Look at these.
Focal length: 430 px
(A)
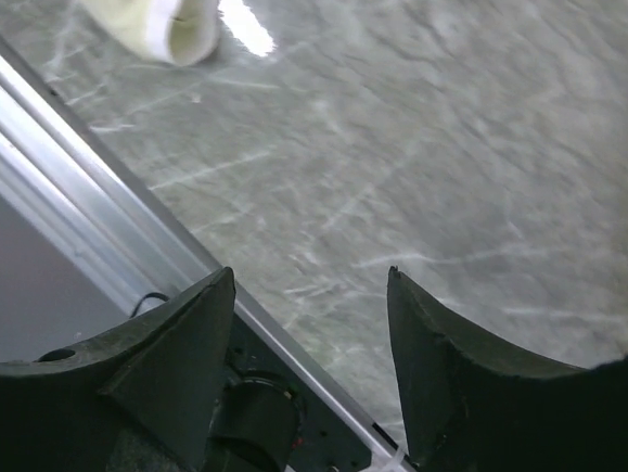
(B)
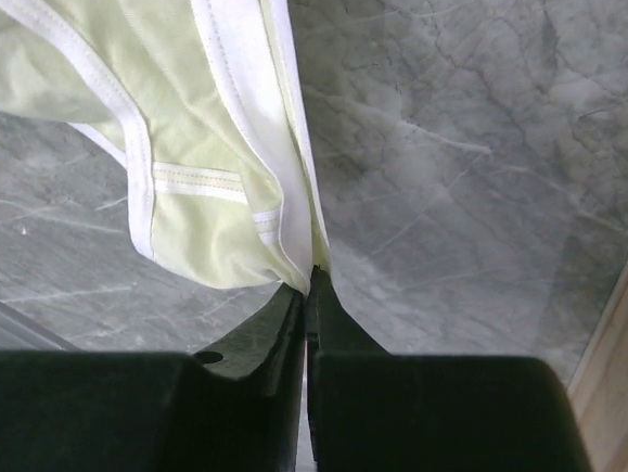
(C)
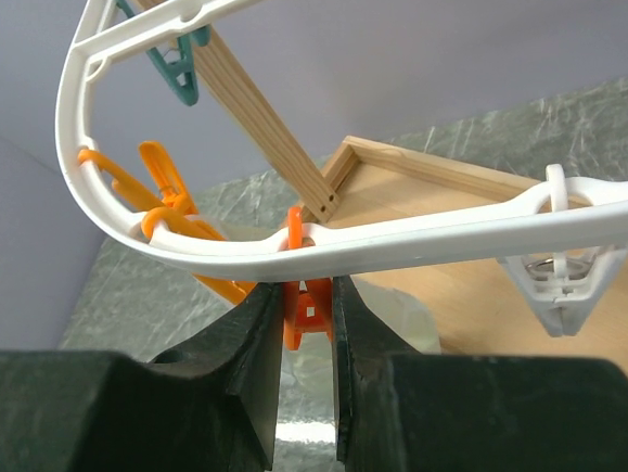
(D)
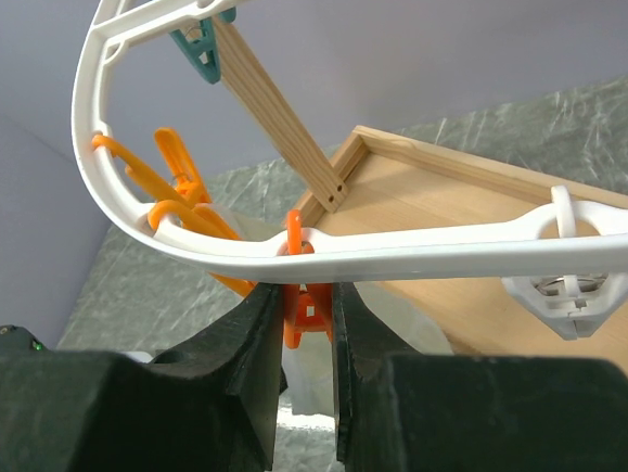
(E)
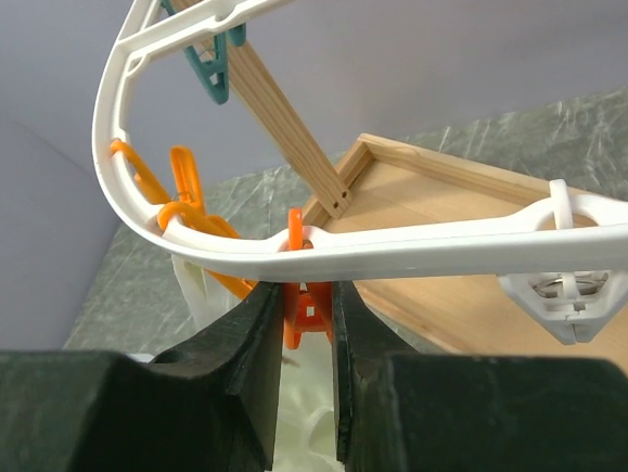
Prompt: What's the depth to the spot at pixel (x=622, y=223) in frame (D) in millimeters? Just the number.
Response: 89

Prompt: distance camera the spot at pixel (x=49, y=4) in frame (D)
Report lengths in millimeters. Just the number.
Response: 619

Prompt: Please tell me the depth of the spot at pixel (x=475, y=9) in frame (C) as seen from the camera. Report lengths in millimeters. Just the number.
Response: 522

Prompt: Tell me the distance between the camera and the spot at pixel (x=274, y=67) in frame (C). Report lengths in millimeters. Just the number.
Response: 638

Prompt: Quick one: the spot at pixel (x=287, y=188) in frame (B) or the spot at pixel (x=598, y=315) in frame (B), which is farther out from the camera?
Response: spot at pixel (x=598, y=315) in frame (B)

